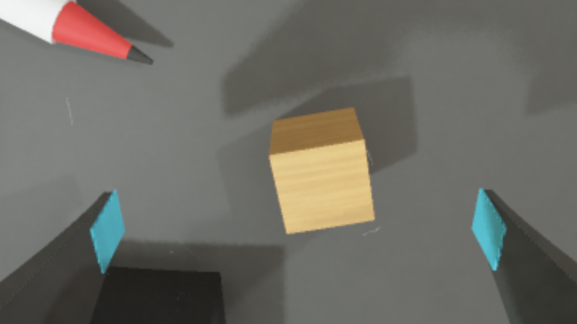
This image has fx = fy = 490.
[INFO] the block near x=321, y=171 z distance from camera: 6 inches
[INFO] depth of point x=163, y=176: 7 inches
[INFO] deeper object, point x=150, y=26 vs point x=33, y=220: point x=33, y=220
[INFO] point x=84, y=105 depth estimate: 7 inches
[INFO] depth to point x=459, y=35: 6 inches
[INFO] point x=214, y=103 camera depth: 7 inches
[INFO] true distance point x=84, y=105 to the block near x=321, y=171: 4 inches
